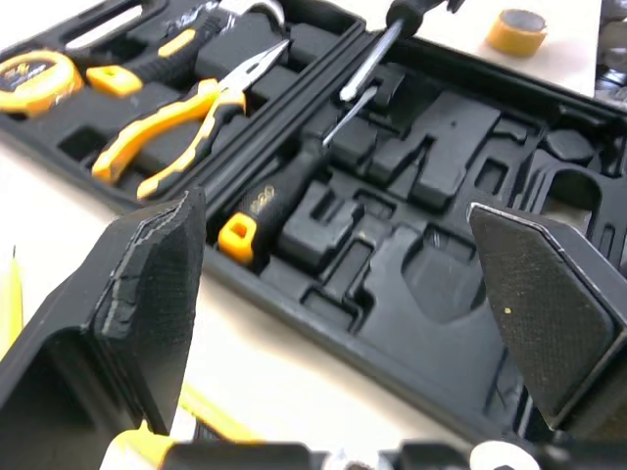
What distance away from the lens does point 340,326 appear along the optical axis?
168 mm

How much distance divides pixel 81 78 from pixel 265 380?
0.228 meters

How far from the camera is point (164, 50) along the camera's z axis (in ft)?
0.866

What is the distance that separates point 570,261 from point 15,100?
0.291 m

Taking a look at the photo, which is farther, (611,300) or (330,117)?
(330,117)

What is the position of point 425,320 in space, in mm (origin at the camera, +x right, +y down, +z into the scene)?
(51, 39, 176)

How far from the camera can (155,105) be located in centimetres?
23.7

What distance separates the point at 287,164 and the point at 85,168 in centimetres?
11.3

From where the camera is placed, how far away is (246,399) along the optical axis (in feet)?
0.571

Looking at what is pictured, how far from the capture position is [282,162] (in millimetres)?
225

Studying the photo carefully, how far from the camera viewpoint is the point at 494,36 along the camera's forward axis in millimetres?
333

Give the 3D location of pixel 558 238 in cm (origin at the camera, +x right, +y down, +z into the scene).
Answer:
(4.5, 0.1, 7.0)

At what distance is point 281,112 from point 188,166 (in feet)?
0.224

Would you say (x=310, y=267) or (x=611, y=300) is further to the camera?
(x=310, y=267)

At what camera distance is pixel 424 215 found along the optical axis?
0.222 metres

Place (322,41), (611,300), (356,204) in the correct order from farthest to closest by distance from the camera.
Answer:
(322,41) > (356,204) > (611,300)

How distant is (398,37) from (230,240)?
8.10 inches

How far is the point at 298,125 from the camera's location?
9.16 inches

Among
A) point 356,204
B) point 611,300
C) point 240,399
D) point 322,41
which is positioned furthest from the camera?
point 322,41

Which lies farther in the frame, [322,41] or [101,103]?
[322,41]

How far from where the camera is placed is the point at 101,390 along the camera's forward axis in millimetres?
60

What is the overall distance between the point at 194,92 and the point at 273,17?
10.3 cm

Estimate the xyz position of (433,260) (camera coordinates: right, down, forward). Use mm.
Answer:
(63, 14, 203)
